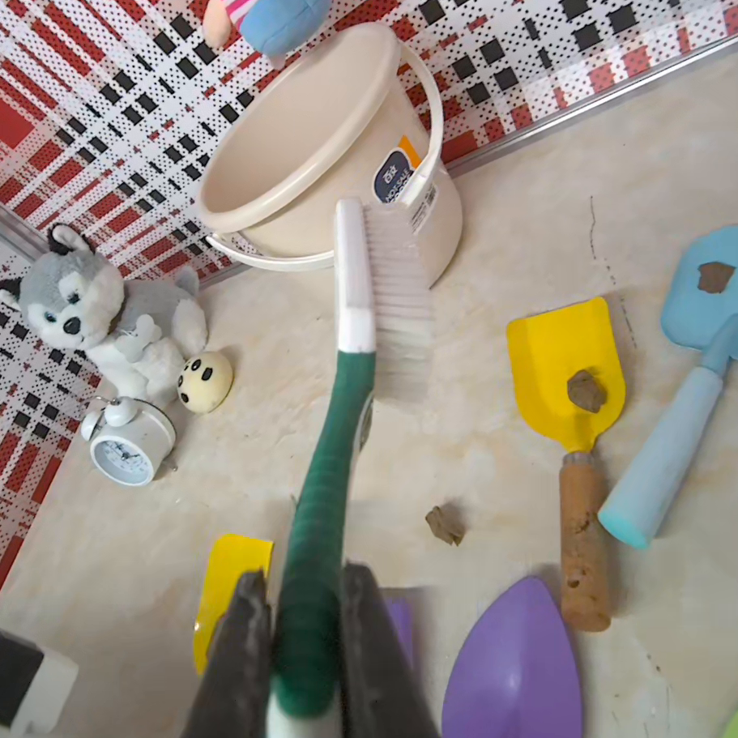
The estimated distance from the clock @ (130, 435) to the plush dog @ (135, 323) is 136 millimetres.
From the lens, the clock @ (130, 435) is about 572 millimetres away.
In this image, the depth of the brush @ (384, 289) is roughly 172 millimetres.
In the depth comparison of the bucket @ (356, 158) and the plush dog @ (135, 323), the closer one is the bucket.
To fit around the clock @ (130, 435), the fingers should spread 94 millimetres.
